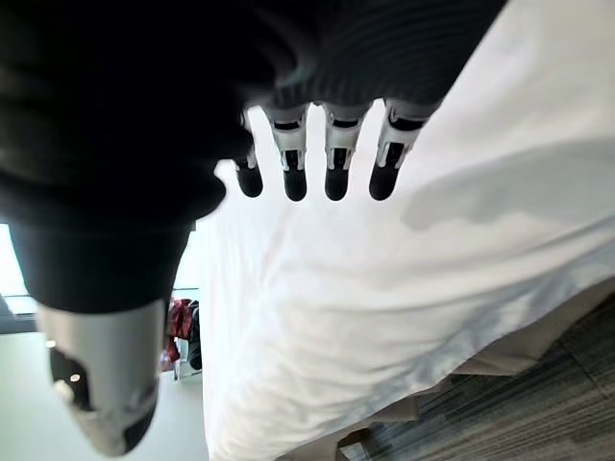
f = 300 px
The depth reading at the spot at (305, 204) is 0.297 m.
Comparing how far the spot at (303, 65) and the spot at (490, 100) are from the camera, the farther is the spot at (490, 100).
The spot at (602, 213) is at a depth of 0.139 m.
